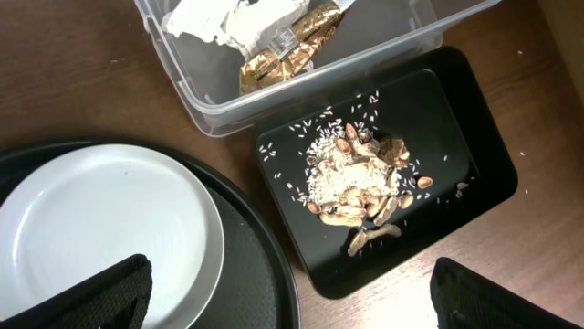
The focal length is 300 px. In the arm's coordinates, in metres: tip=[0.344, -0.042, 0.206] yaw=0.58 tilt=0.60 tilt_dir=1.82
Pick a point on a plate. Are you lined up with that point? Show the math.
Plate: at (112, 204)
Going straight down, the gripper lands at: (243, 226)
Error right in the image ~ -0.121 m
Error up in the image ~ 0.020 m
Image right, in the arm's axes = (cos(yaw), sin(yaw)) = (cos(0.58), sin(0.58)) = (0.836, 0.548)
Image up, in the arm's axes = (-sin(yaw), cos(yaw)) = (-0.548, 0.836)
Move = error right * image right + error up * image up = -0.121 * (0.836, 0.548) + 0.020 * (-0.548, 0.836) = (-0.112, -0.050) m
Target = tip + move = (0.344, -0.042) + (-0.112, -0.050) = (0.232, -0.092) m
Length of the move = sqrt((-0.112)**2 + (-0.050)**2) = 0.123 m
Lined up (within 0.02 m)? 0.123 >= 0.02, so no
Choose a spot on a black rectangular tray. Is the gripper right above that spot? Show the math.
Black rectangular tray: at (431, 108)
Going straight down, the gripper lands at: (243, 226)
Error right in the image ~ 0.225 m
Error up in the image ~ 0.141 m
Image right, in the arm's axes = (cos(yaw), sin(yaw)) = (cos(0.58), sin(0.58)) = (0.836, 0.548)
Image up, in the arm's axes = (-sin(yaw), cos(yaw)) = (-0.548, 0.836)
Move = error right * image right + error up * image up = 0.225 * (0.836, 0.548) + 0.141 * (-0.548, 0.836) = (0.111, 0.241) m
Target = tip + move = (0.344, -0.042) + (0.111, 0.241) = (0.455, 0.199) m
Length of the move = sqrt(0.111**2 + 0.241**2) = 0.265 m
Lined up (within 0.02 m)? 0.265 >= 0.02, so no
